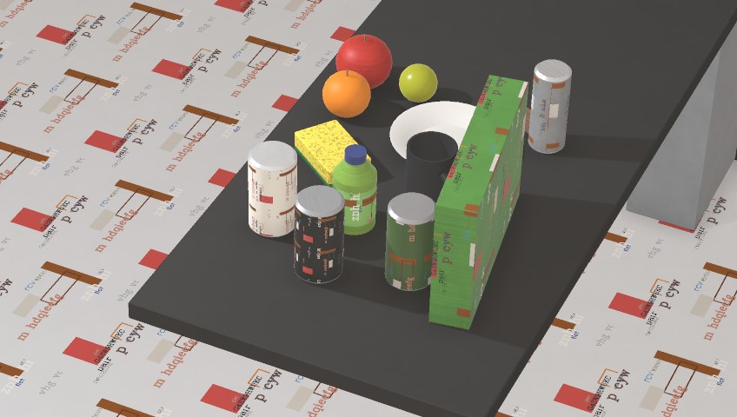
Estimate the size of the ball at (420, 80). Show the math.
Real size ≈ 5.5 cm
Edge pixels: (405, 96), (431, 70)
Size in the image = √((431 - 405)² + (96 - 70)²) = 37 px
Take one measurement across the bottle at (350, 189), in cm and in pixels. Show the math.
Real size ≈ 5.3 cm
Edge pixels: (336, 189), (375, 189)
Size in the image = 375 - 336 = 39 px
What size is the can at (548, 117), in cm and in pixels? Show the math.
Real size ≈ 14.0 cm
Edge pixels: (545, 153), (554, 60)
Size in the image = √((554 - 545)² + (153 - 60)²) = 93 px
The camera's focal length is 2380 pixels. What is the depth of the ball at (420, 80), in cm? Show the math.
Distance from the camera = focal length × real size / size in the image = 2380 × 5.5 / 37 = 353.8 cm
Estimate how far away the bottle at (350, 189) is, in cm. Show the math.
Distance from the camera = focal length × real size / size in the image = 2380 × 5.3 / 39 = 323.4 cm
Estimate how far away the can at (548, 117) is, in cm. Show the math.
Distance from the camera = focal length × real size / size in the image = 2380 × 14.0 / 93 = 358.3 cm
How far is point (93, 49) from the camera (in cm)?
513.4
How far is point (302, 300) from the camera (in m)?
3.151
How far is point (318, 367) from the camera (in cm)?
305.4
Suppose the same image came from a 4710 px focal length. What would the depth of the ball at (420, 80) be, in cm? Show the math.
Distance from the camera = focal length × real size / size in the image = 4710 × 5.5 / 37 = 700.1 cm
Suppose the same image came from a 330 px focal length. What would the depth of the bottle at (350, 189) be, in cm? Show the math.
Distance from the camera = focal length × real size / size in the image = 330 × 5.3 / 39 = 44.8 cm
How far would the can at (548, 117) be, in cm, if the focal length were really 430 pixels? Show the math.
Distance from the camera = focal length × real size / size in the image = 430 × 14.0 / 93 = 64.7 cm
